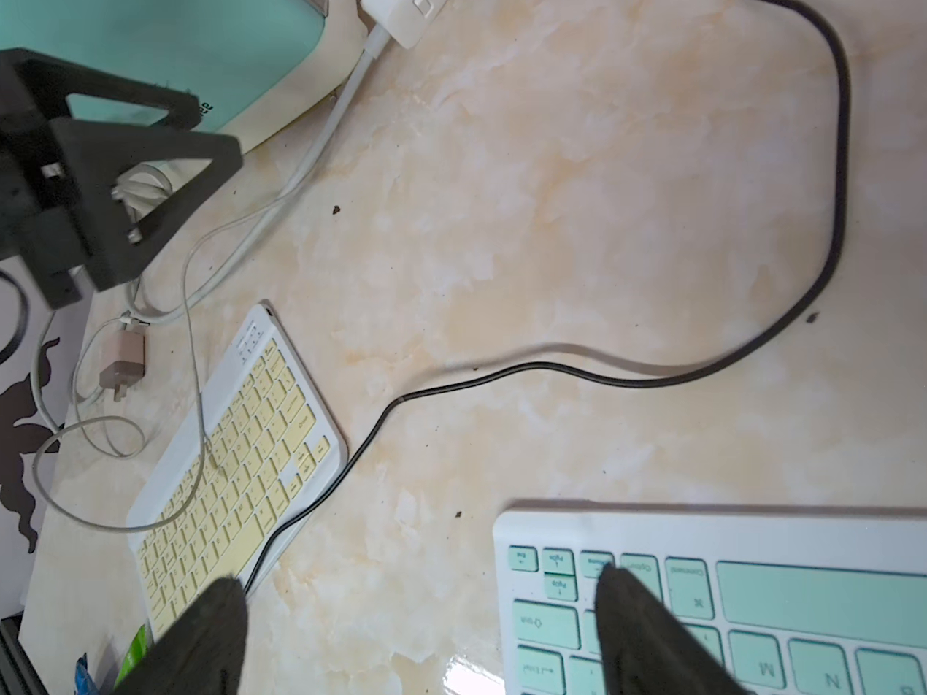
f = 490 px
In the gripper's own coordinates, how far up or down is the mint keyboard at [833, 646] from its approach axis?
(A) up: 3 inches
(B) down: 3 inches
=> (B)
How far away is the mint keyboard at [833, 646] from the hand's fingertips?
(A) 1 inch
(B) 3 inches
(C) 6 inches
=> (C)
